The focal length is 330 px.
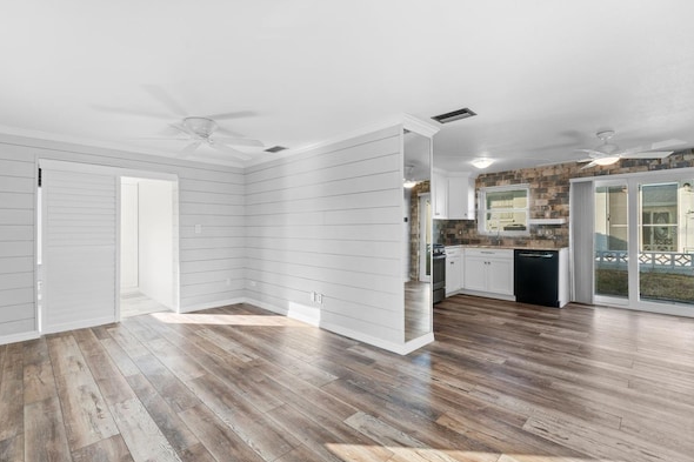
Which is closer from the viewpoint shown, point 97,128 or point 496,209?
point 97,128

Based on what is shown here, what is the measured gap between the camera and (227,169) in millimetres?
5730

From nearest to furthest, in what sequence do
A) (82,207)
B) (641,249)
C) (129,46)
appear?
1. (129,46)
2. (82,207)
3. (641,249)

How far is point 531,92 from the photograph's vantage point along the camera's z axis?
2.94m

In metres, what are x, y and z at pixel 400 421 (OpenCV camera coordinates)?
(0.37, 1.34, 2.33)

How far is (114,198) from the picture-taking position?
465cm

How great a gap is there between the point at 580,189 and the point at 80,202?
7982 millimetres

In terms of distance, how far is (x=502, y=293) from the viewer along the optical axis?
6221 mm

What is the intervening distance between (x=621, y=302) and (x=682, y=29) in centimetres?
510

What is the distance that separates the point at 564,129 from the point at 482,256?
9.74ft

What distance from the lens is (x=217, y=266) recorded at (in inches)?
219

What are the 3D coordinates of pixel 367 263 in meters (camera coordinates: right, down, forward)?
(0.23, 0.38, 3.85)

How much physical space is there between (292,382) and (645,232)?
6.09m

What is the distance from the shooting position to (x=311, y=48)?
7.16ft

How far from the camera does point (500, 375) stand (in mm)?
3073

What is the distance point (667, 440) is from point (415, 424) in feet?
5.19

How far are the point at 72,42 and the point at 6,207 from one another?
2.94 meters

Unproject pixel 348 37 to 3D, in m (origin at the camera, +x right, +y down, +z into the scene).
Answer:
(0.01, -1.21, 2.06)

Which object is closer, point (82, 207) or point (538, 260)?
point (82, 207)

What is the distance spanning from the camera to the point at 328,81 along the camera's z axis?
8.82 feet

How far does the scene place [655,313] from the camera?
5333 mm

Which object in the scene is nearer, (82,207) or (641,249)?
(82,207)

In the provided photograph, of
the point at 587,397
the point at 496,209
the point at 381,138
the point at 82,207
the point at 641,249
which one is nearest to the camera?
the point at 587,397
